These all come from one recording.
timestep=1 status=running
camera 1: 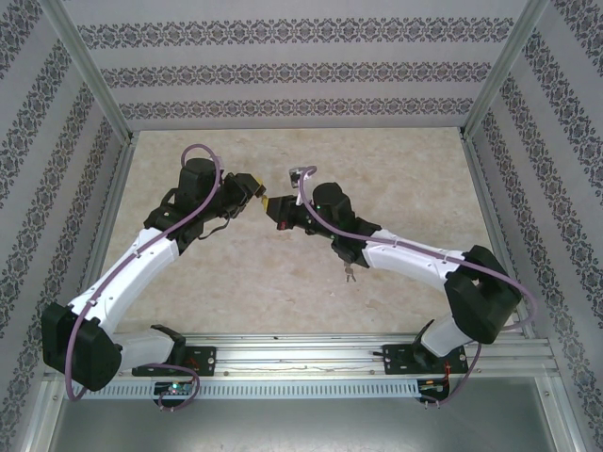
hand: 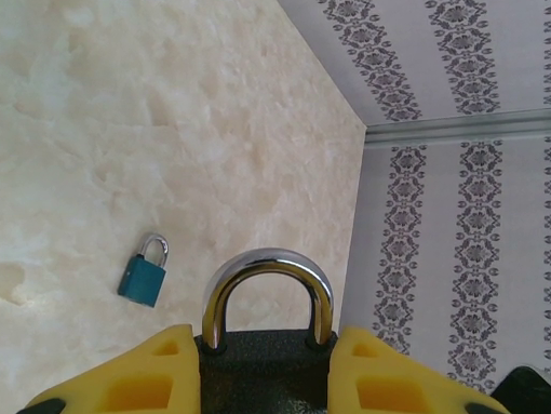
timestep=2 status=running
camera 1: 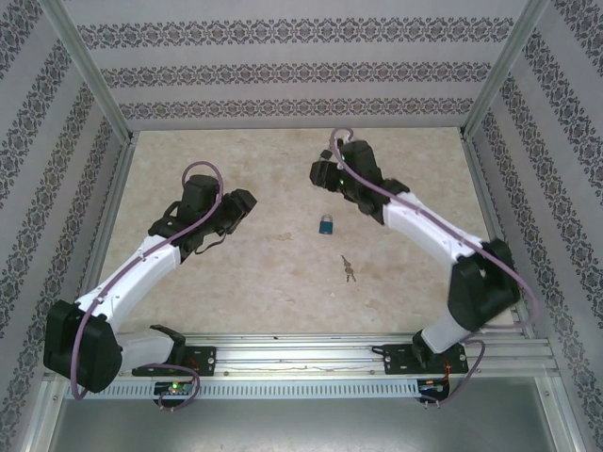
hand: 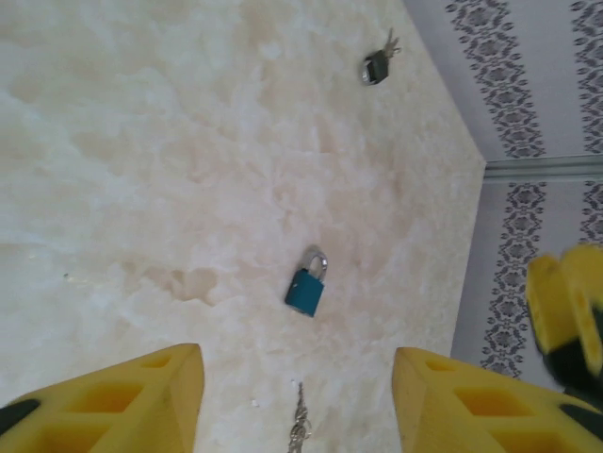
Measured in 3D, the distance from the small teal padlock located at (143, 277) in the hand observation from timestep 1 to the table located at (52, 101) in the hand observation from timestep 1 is 15.8 cm.
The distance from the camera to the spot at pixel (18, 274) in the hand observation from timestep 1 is 28.3 cm.
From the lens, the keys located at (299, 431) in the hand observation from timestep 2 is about 37.2 cm away.
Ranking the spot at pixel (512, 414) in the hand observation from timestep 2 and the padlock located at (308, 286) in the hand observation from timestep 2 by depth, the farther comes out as the padlock located at (308, 286) in the hand observation from timestep 2.
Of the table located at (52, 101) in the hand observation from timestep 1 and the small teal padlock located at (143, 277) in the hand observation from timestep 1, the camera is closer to the table.
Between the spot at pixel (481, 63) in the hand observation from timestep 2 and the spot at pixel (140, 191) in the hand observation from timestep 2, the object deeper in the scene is the spot at pixel (481, 63) in the hand observation from timestep 2.
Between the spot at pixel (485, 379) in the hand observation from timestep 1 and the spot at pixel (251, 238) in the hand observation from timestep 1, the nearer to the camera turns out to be the spot at pixel (251, 238) in the hand observation from timestep 1.
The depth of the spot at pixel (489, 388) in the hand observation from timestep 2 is 7.2 cm.
